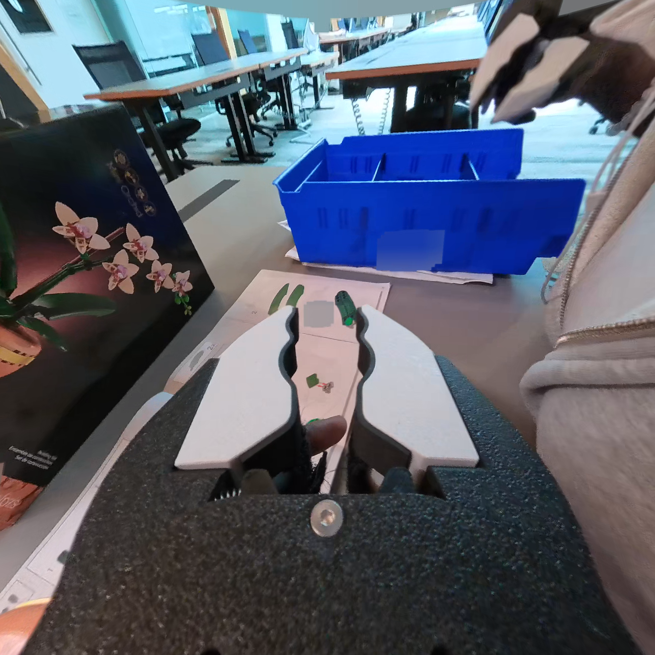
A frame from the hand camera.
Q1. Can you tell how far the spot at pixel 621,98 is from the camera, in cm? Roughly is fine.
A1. 27 centimeters

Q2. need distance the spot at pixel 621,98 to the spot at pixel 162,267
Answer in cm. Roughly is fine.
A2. 49 centimeters

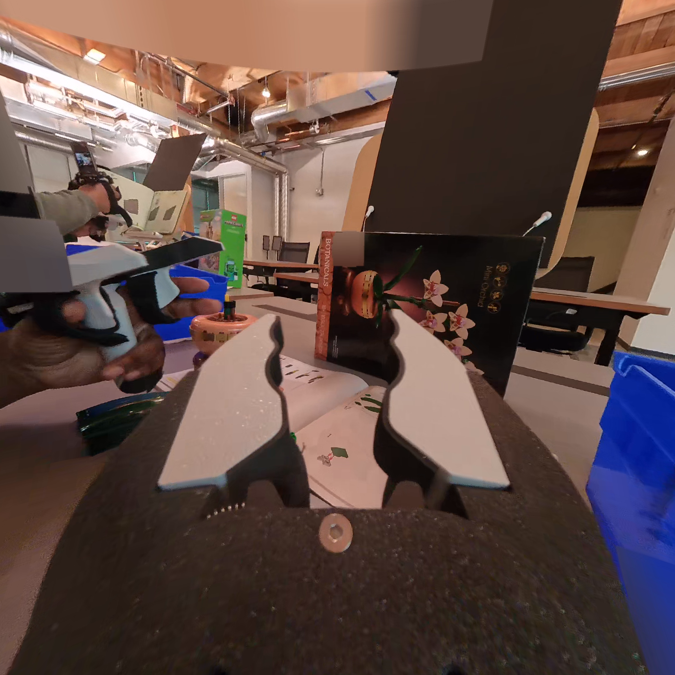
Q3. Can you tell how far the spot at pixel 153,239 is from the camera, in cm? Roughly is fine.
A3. 108 centimeters

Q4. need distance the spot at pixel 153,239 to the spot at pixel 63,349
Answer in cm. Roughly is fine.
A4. 108 centimeters

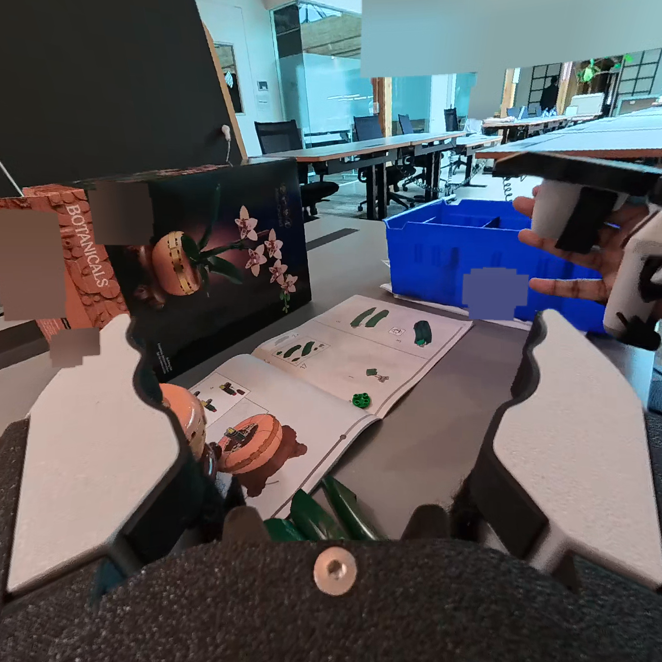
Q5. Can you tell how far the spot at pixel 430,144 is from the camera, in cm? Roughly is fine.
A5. 362 centimeters

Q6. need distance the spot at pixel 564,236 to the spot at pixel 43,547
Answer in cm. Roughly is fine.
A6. 32 centimeters

